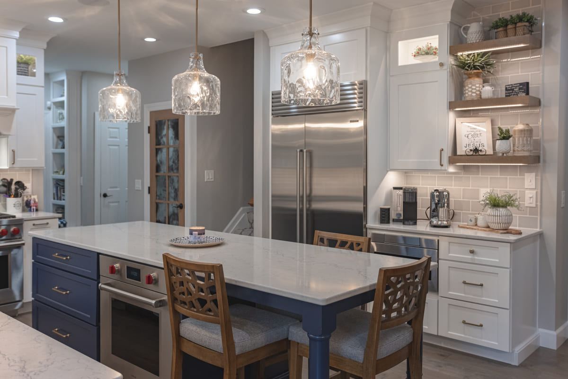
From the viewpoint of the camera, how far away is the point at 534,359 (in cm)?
351

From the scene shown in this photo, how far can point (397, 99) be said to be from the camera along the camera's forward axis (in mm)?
4191

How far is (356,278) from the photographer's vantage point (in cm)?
213

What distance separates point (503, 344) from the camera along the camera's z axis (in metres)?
3.40

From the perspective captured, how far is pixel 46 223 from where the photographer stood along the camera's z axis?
4.81 metres

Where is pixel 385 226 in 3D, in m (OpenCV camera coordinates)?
(0.82, 0.30, 4.00)

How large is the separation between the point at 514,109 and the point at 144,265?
118 inches

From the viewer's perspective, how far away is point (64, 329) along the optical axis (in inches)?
124

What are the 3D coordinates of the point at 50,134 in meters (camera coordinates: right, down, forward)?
(-3.49, -0.82, 7.43)

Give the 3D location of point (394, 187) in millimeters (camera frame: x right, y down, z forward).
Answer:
(957, -18, 4293)

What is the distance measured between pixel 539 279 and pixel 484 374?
980 millimetres

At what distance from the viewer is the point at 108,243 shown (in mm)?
2957

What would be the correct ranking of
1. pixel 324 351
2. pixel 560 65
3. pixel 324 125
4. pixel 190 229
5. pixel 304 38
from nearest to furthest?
pixel 324 351 → pixel 304 38 → pixel 190 229 → pixel 560 65 → pixel 324 125

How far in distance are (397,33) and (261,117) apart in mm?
1481

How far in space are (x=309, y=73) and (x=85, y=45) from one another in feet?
13.5

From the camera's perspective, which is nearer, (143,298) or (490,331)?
(143,298)

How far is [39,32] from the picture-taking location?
194 inches

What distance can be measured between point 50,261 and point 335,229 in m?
2.24

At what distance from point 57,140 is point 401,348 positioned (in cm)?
666

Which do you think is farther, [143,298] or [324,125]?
[324,125]

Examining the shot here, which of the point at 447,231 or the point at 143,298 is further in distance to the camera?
the point at 447,231

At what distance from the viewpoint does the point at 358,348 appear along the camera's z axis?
2.03 meters

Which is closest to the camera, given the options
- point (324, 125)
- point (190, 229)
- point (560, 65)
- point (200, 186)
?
point (190, 229)
